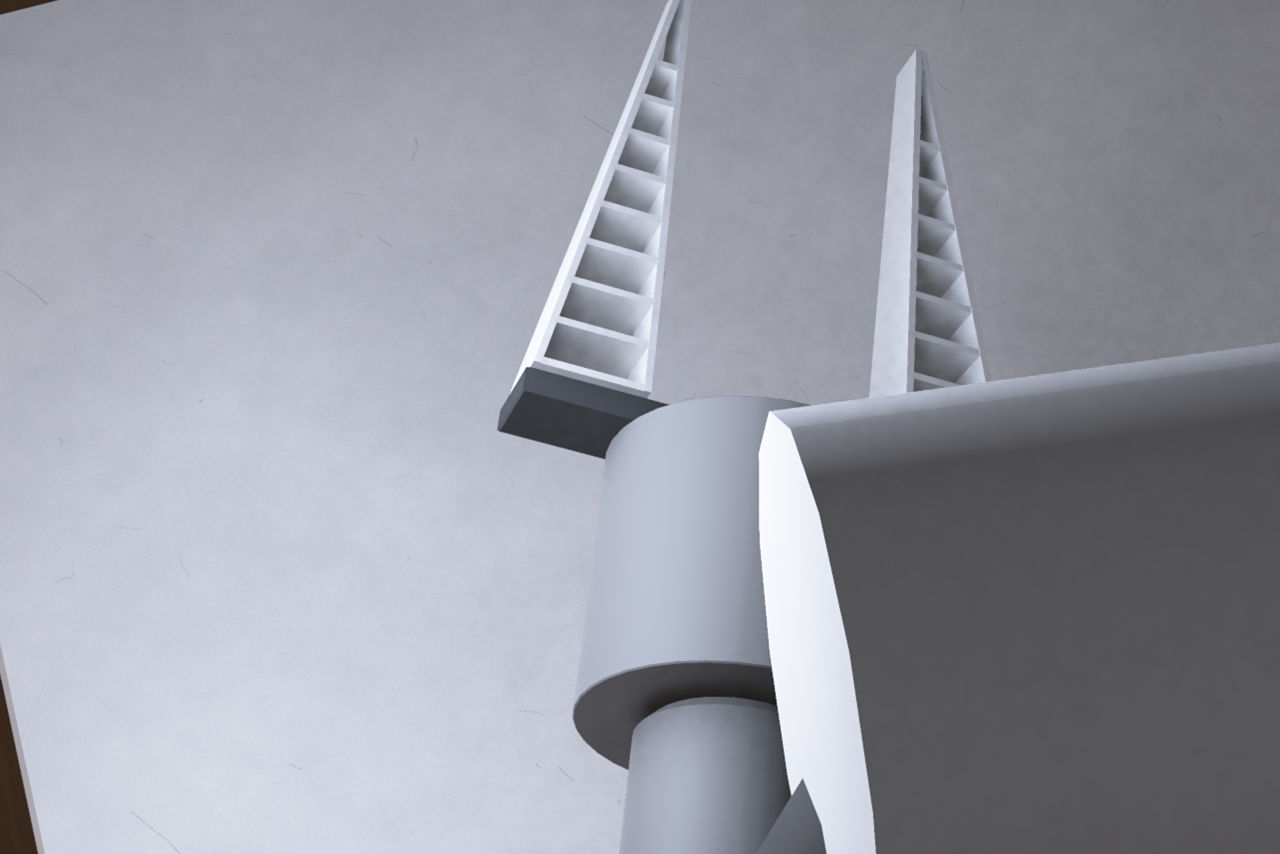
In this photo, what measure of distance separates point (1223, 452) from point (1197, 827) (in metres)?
0.05

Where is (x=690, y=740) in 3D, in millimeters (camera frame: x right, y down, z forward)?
(10, 61, 459)

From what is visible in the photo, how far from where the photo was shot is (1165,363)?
1.114 ft

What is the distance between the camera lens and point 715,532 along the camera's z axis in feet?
1.53

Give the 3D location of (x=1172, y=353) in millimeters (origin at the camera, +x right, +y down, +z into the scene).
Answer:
(163, -23, 723)

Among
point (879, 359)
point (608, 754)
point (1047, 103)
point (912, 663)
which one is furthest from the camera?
point (1047, 103)

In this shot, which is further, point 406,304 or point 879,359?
point 406,304

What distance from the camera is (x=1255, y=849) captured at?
0.30 metres

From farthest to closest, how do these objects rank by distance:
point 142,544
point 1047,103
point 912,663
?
point 1047,103, point 142,544, point 912,663

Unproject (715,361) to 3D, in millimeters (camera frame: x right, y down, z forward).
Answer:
(23, -20, 723)

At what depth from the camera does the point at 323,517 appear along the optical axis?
0.70 m

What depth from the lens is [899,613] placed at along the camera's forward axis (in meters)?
0.30

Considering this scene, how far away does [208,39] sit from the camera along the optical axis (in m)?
0.79

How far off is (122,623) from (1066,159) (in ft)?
1.09

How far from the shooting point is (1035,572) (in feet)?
0.98

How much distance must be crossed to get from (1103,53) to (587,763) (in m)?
0.31

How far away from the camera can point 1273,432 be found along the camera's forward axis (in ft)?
1.02

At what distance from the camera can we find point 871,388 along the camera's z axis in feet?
1.79

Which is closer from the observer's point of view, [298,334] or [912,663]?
[912,663]

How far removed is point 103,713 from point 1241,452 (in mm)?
430

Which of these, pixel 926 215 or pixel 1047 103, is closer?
pixel 926 215

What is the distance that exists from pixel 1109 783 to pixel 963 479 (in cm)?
4.3

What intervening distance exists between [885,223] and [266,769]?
0.23m
